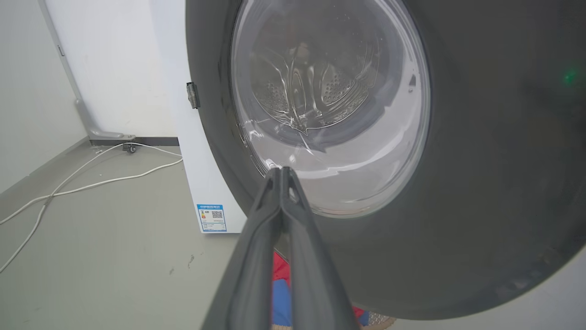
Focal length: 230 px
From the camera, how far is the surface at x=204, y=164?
Close to 52.7 cm.
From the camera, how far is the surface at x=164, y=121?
Close to 107.4 cm.
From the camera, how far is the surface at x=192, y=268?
Close to 59.4 cm.
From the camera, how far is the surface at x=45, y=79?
Close to 81.9 cm.
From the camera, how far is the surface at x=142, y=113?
Close to 104.7 cm.
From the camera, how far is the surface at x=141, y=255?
Close to 62.0 cm.
